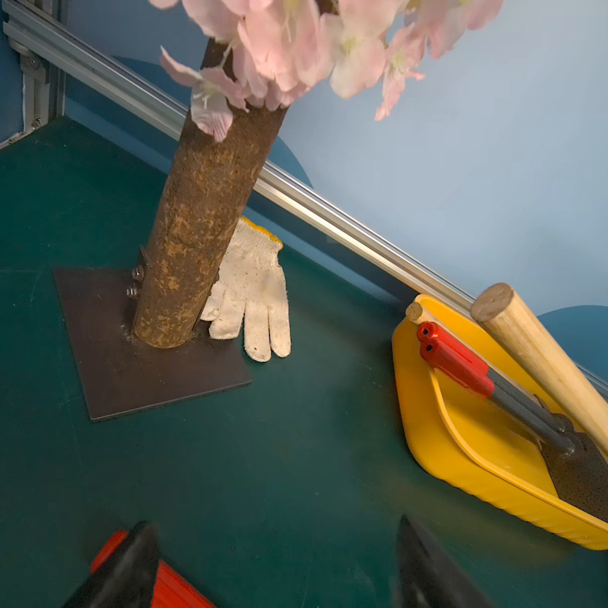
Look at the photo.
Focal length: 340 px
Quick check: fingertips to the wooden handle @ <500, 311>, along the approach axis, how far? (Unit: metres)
0.193 m
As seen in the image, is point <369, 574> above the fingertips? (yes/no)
no
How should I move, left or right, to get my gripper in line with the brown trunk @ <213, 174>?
left
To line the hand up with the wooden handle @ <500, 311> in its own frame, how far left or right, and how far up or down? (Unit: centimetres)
18.4 cm to the right, 2.5 cm down
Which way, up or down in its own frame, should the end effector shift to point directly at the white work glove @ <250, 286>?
down
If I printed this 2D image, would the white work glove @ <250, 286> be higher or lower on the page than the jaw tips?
higher
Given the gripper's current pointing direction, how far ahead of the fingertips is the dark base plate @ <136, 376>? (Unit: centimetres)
16.3 cm
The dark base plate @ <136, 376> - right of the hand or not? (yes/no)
no
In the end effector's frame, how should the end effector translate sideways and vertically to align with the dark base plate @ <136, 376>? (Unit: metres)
0.111 m to the left, 0.065 m down
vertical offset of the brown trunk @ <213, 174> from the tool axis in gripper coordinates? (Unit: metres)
0.075 m up
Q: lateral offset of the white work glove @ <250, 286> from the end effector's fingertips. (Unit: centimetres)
3.0 cm to the left
